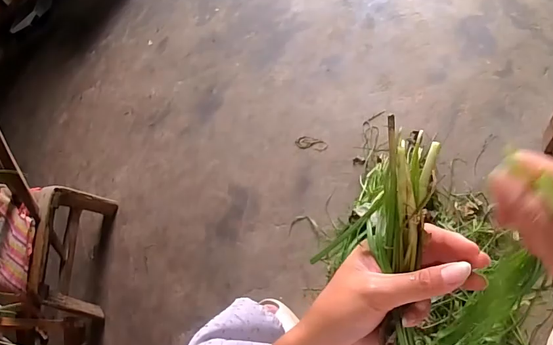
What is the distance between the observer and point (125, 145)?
1192 mm

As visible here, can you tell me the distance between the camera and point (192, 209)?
1.027 m

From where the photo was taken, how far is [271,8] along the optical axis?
1.172m

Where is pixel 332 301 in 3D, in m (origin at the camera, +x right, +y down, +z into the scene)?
(0.035, 0.084, 0.254)

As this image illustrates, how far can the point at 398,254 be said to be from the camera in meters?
0.252

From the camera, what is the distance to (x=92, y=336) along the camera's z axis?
1.040 meters

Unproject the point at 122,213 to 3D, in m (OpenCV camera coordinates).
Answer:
(-0.453, 0.096, 1.113)

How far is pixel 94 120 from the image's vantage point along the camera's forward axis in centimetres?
130.4

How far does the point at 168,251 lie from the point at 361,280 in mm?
845

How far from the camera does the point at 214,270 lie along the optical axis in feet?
3.127

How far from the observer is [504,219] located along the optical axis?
19.5 cm

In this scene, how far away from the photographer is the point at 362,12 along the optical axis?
106.1 centimetres

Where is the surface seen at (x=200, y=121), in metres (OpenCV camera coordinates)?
(-0.215, -0.142, 1.105)
